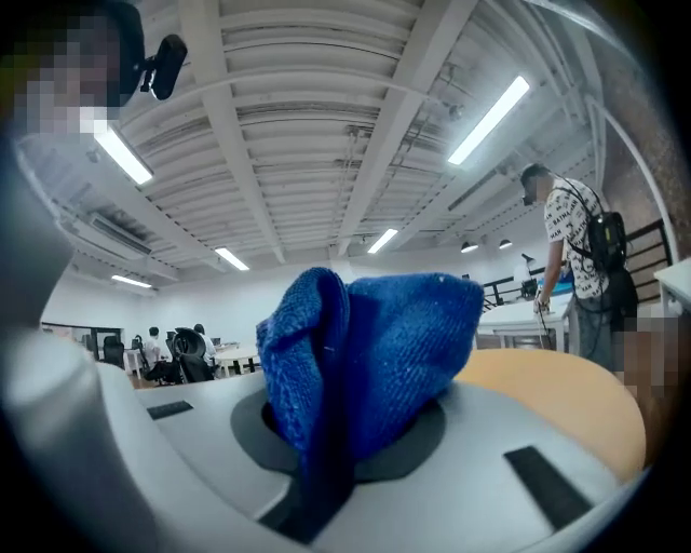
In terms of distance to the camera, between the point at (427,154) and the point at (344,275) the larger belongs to the point at (344,275).
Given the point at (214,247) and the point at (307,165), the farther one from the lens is the point at (214,247).
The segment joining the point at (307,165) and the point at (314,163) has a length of 0.10 meters.
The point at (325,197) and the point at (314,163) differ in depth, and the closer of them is the point at (314,163).
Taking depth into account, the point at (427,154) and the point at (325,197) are 1.65 meters apart.
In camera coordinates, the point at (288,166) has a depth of 1.76 meters.
